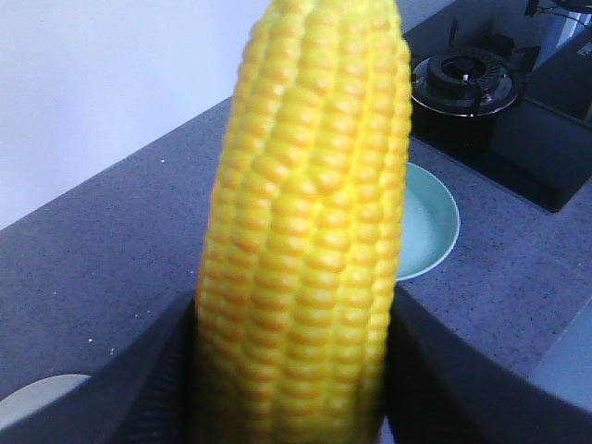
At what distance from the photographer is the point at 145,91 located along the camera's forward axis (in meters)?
0.681

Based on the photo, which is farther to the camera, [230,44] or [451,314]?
[230,44]

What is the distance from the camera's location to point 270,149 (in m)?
0.093

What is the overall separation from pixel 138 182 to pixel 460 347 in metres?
0.636

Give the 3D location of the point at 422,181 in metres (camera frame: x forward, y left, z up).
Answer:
(0.610, -0.183, 0.030)

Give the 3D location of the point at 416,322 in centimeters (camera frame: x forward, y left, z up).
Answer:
(9.7, -2.8, -2.5)

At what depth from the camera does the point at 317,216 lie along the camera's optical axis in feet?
0.301

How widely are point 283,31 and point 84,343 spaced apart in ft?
1.683

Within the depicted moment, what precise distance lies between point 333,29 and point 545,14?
3.253 ft

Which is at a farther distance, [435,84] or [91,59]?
[435,84]

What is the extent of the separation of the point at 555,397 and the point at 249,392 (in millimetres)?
48

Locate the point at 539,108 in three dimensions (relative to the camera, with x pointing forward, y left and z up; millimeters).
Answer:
(704, -390, 147)

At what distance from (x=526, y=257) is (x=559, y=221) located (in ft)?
0.247

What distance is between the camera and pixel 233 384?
7.4 cm

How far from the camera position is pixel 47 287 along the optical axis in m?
0.569

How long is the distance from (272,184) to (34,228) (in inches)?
25.22

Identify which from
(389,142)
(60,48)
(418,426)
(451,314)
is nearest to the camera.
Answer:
(418,426)

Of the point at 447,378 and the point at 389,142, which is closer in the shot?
the point at 447,378

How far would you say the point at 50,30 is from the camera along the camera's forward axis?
0.559 m

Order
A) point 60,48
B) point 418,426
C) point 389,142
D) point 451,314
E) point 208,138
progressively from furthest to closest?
point 208,138
point 60,48
point 451,314
point 389,142
point 418,426

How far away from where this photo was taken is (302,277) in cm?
9.1

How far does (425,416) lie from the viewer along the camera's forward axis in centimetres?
6.4

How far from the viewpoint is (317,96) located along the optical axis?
92 mm
